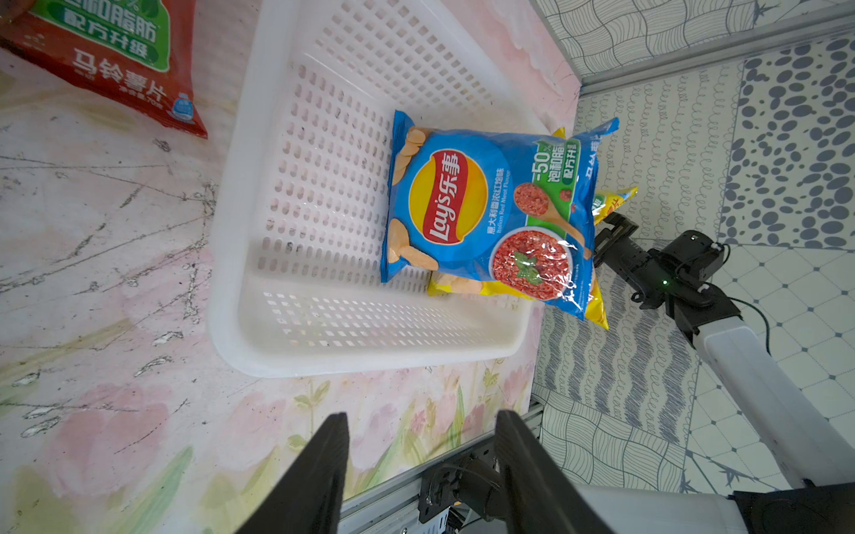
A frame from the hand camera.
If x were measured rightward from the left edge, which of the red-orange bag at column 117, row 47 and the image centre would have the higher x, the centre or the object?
the centre

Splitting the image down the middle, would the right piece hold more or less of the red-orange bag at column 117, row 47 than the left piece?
less

